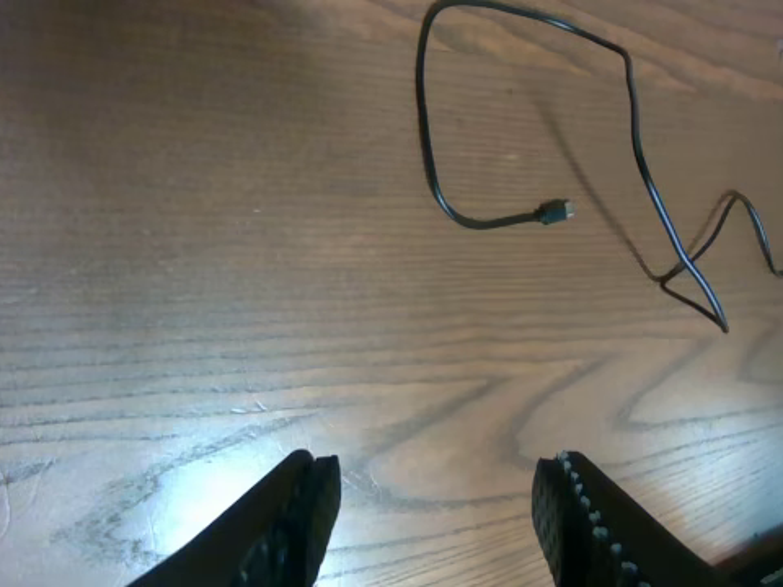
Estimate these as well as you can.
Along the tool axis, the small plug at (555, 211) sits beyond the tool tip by 23.5 cm.
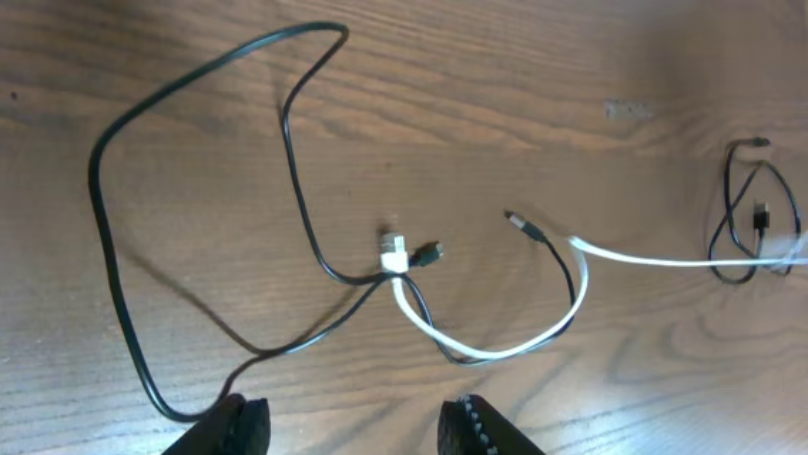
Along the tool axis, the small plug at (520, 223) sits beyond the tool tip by 28.8 cm.
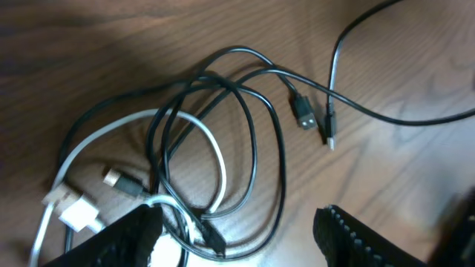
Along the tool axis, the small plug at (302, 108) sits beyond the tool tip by 12.3 cm.
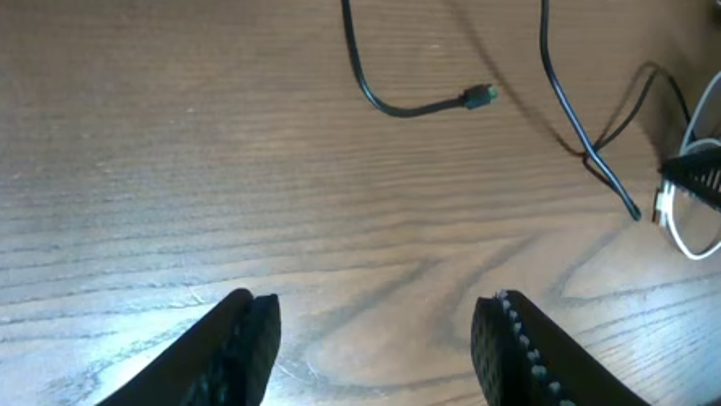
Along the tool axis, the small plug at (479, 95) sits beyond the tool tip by 23.5 cm.
